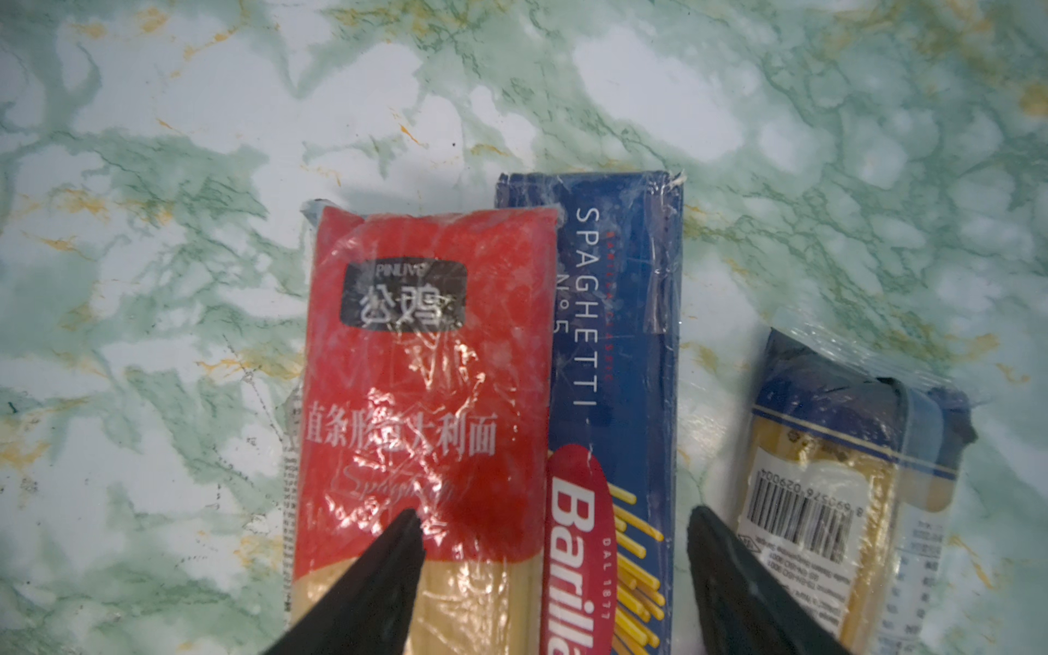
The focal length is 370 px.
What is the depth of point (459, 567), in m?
0.110
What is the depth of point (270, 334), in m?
0.178
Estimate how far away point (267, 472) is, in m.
0.176
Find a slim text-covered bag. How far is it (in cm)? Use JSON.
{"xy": [839, 471], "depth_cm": 13.2}
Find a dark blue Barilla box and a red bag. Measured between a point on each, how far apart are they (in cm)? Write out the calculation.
Dark blue Barilla box: at (618, 340), depth ≈ 13.4 cm
Red bag: at (432, 369), depth ≈ 11.1 cm
Gap in the image plane ≈ 6.1 cm
Depth gap = 13.4 − 11.1 = 2.3 cm
Straight-line distance = √(gap in the image plane² + depth gap²) = √(6.1² + 2.3²) = 6.5 cm
